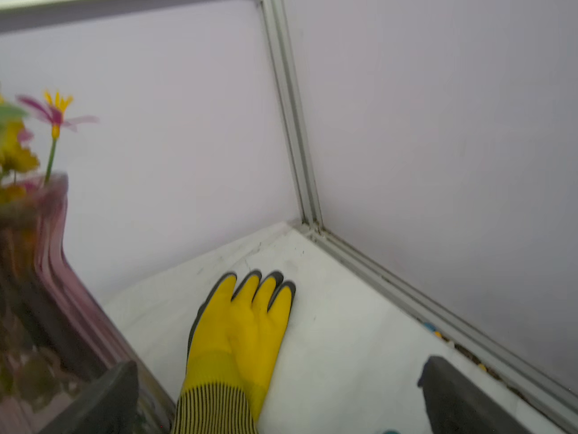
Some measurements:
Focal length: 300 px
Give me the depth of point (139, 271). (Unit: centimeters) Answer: roughly 49.7 cm
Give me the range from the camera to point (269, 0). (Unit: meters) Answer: roughly 0.453 m
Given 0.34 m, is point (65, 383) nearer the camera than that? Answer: yes
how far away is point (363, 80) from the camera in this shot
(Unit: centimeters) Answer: roughly 36.2 cm
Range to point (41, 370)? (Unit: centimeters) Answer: roughly 14.6 cm
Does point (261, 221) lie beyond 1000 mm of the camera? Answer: no
